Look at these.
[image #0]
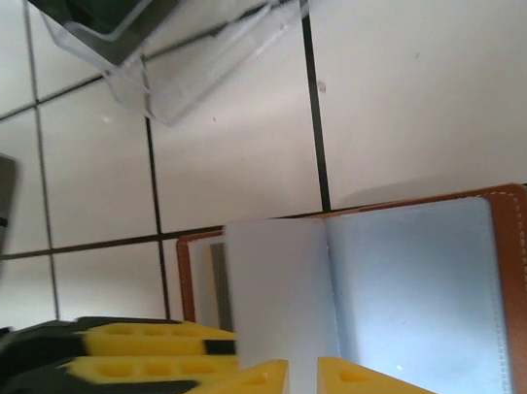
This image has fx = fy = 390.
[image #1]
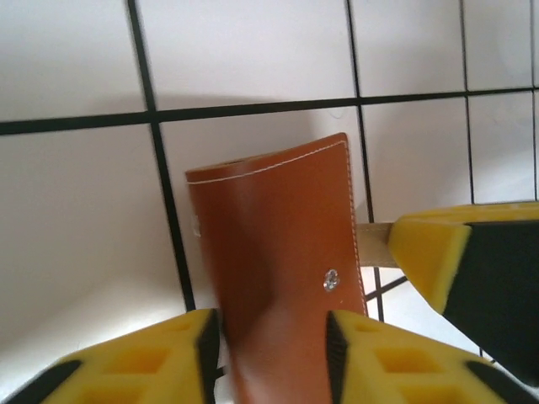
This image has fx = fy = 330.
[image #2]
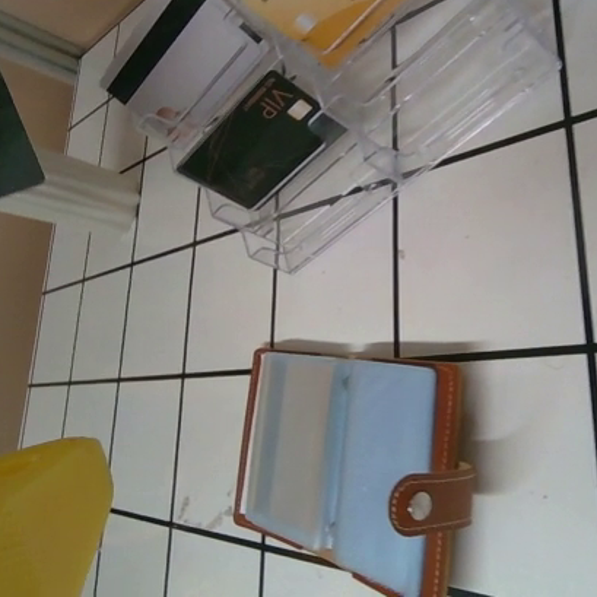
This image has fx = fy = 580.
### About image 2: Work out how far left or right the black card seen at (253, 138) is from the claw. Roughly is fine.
Should be 3 in left.

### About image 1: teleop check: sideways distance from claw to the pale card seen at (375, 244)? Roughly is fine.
My estimate is 2 in right.

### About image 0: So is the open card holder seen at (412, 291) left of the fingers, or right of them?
For the open card holder seen at (412, 291), it's right.

